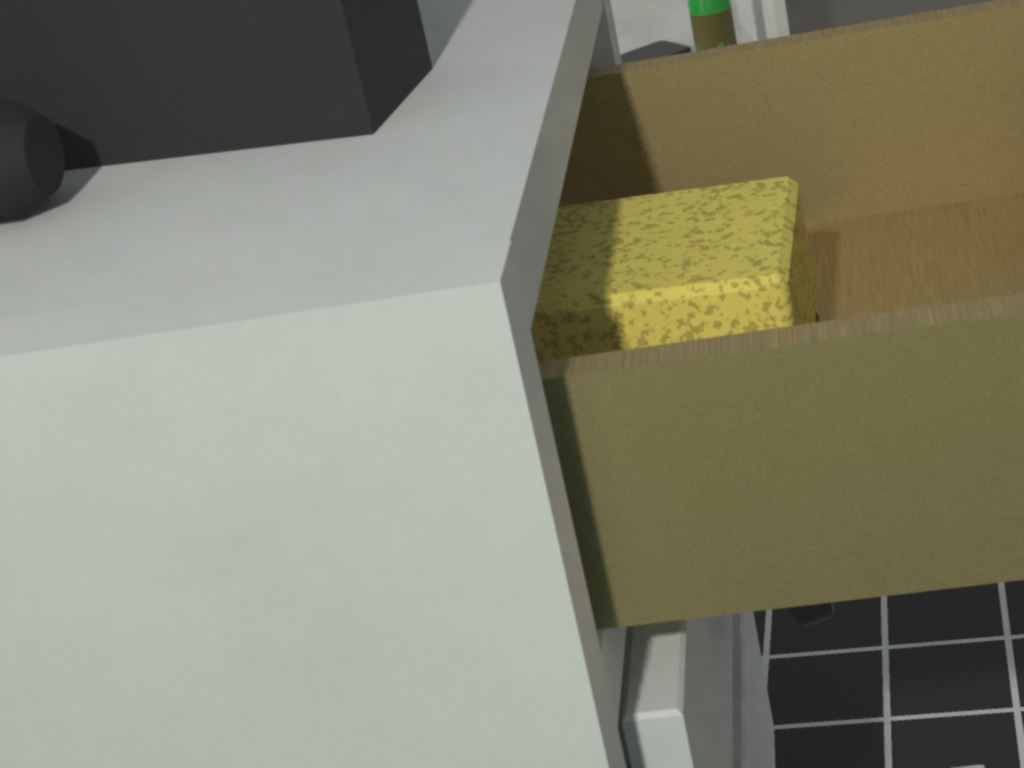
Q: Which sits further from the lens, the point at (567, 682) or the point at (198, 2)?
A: the point at (198, 2)
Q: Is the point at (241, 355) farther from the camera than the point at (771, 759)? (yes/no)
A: no
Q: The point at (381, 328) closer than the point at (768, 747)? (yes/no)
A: yes
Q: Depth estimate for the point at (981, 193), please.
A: approximately 52 centimetres
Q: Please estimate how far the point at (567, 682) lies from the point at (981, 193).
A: approximately 23 centimetres
